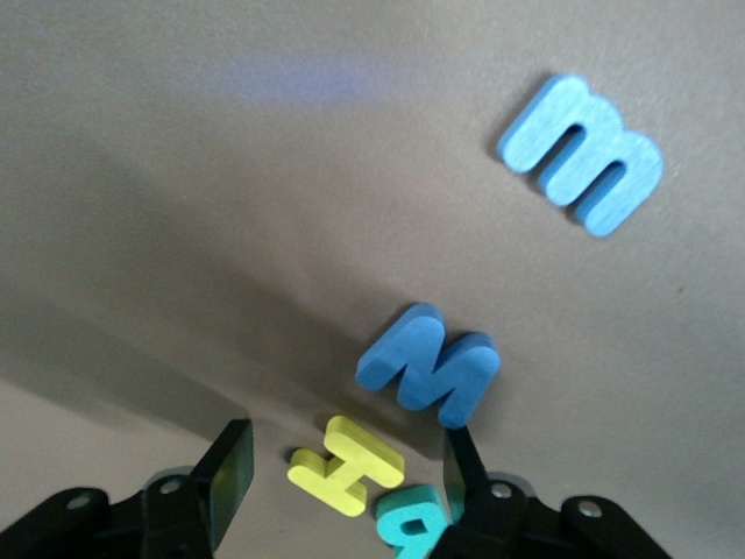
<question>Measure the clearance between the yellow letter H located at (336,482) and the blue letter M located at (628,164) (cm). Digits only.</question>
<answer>9.1</answer>
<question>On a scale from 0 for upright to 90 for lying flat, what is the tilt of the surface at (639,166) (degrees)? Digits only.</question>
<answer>90</answer>
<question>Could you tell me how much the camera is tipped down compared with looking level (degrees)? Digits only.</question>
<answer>66</answer>
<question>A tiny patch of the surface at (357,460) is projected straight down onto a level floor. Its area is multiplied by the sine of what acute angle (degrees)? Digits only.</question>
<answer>90</answer>
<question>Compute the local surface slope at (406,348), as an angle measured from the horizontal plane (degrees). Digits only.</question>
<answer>2</answer>
